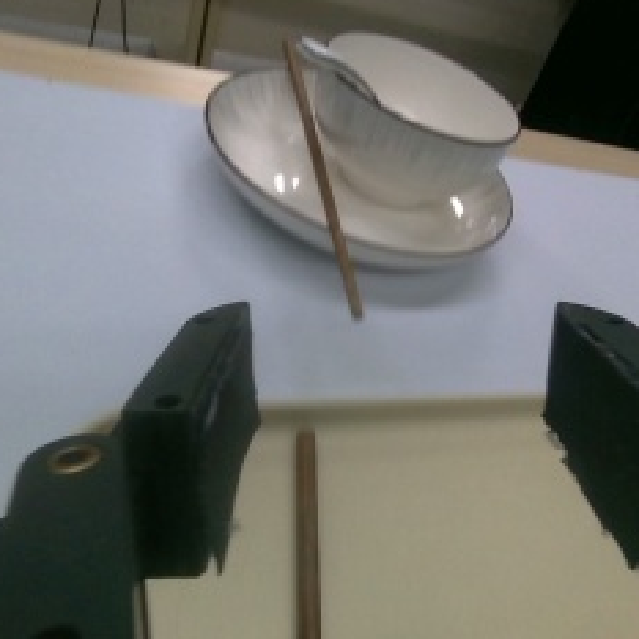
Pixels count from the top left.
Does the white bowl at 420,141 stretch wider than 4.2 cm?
yes

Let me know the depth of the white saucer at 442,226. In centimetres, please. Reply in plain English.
Looking through the camera, the white saucer at 442,226 is about 34.3 cm away.

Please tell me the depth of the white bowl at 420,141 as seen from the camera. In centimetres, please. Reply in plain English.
The z-distance from the camera to the white bowl at 420,141 is 28.4 cm.

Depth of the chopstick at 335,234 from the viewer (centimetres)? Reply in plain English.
The chopstick at 335,234 sits 26.1 cm from the camera.

